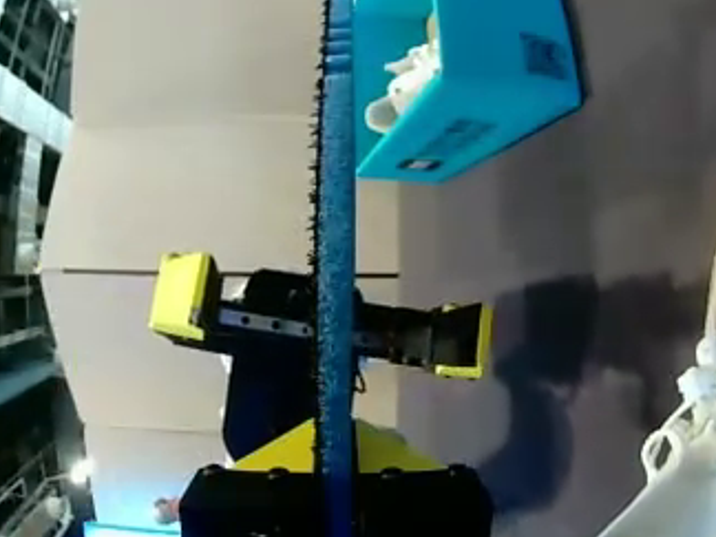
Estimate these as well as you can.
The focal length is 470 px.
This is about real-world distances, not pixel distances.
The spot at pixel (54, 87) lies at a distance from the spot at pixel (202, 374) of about 6.8 m.
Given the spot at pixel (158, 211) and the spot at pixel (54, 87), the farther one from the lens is the spot at pixel (54, 87).
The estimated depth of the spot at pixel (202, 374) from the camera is 1.7 m.
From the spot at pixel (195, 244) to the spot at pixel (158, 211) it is 0.2 m.
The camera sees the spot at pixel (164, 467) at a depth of 1.8 m.
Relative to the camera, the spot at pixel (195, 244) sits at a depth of 1.6 m.
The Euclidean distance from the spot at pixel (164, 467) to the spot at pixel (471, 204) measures 1.9 m.
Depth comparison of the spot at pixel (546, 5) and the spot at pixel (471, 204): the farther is the spot at pixel (471, 204).
